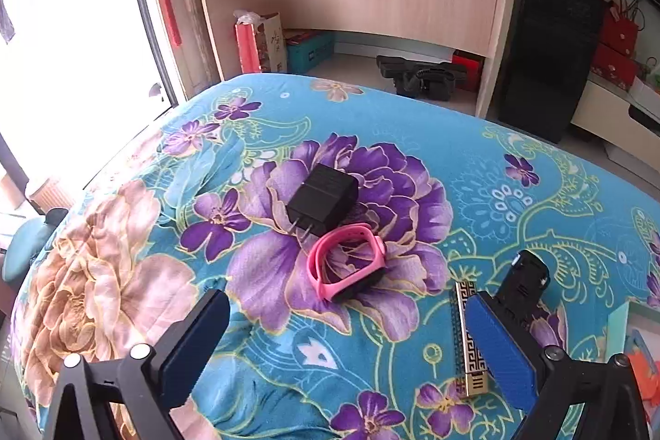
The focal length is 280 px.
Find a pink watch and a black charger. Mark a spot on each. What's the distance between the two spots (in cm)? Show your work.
Pink watch: at (325, 290), depth ≈ 18.3 cm
Black charger: at (323, 200), depth ≈ 21.9 cm
Gap across the image ≈ 6.0 cm
Depth gap = 21.9 − 18.3 = 3.6 cm
Distance = √(gap across the image² + depth gap²) = √(6.0² + 3.6²) = 7.0 cm
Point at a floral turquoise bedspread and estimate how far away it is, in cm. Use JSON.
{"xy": [307, 390], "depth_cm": 15.1}
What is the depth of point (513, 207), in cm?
23.6
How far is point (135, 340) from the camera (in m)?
0.16
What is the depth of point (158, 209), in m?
0.24
